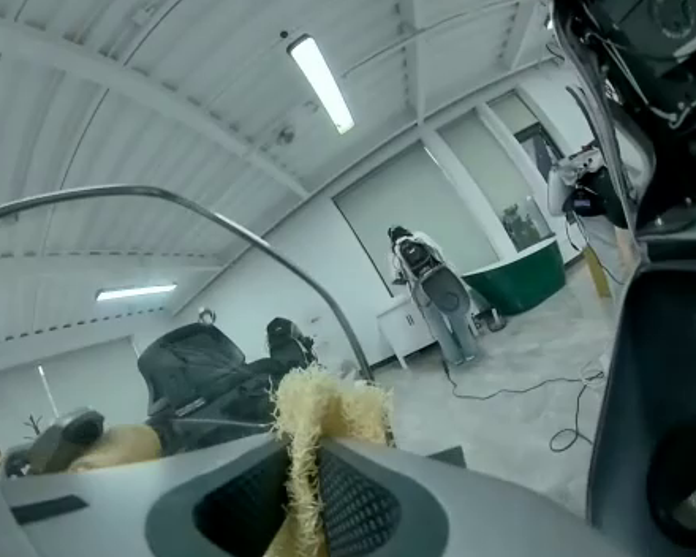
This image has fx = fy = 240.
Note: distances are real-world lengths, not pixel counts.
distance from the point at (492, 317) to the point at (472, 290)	0.47 m
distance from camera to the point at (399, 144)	3.31 m
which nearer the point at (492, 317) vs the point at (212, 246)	The point at (492, 317)
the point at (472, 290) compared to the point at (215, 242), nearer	The point at (472, 290)
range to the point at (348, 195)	3.56 m
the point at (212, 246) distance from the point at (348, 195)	2.24 m
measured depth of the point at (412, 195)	3.39 m
